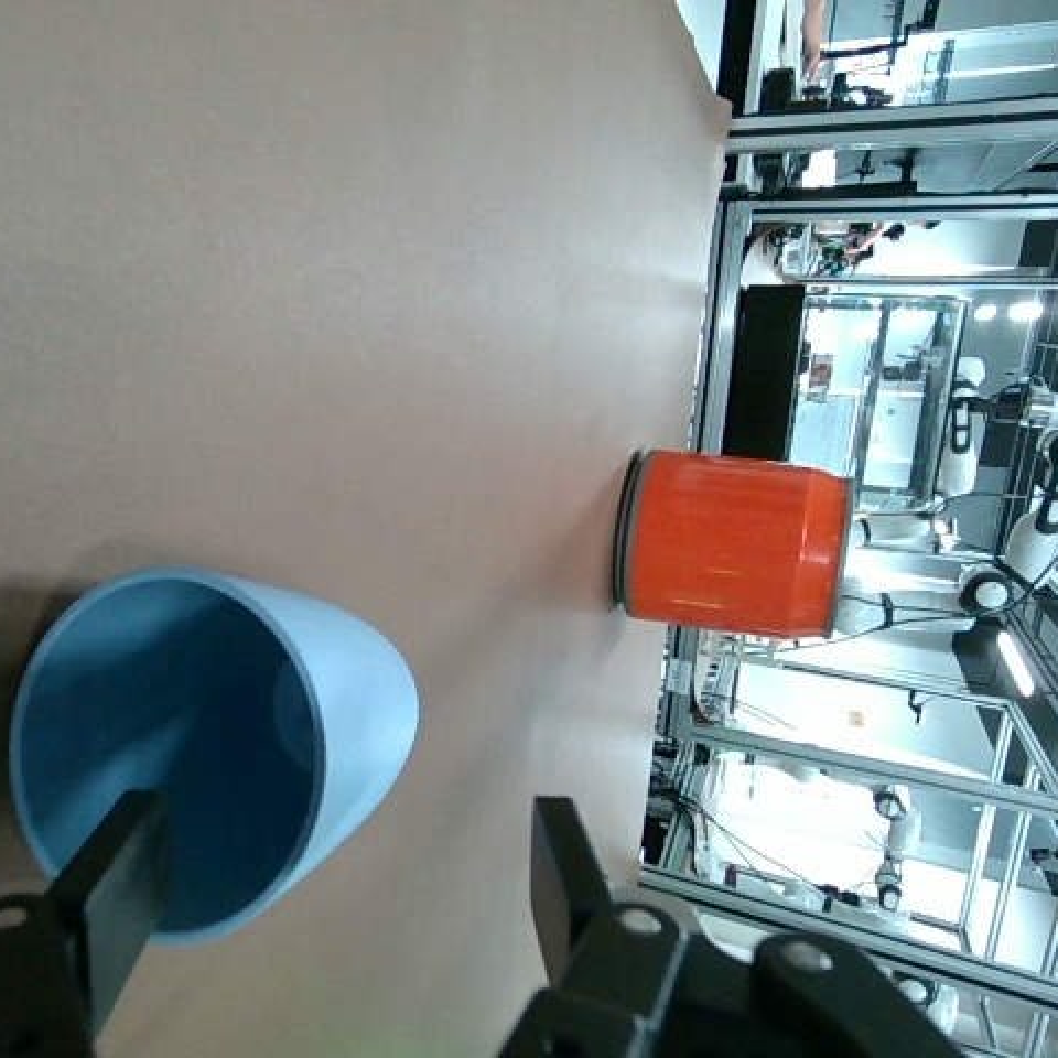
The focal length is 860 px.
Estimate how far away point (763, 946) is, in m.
0.107
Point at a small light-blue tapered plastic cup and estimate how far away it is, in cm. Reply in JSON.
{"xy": [247, 699], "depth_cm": 24.7}
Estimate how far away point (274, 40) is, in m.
0.247
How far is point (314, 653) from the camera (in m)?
0.176
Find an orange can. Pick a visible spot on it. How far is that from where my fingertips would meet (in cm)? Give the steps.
Where the fingertips would meet: pixel (350, 861), depth ~ 16.4 cm
Orange can: pixel (732, 545), depth ~ 80.1 cm
Forward = object depth - fingertip depth = 80.1 - 16.4 = 63.7 cm
Right of the fingertips ~ 31.9 cm
Down from the fingertips ~ -5.6 cm
Total distance = sqrt(forward**2 + right**2 + down**2) = sqrt(63.7**2 + 31.9**2 + (-5.6)**2) = 71.5 cm
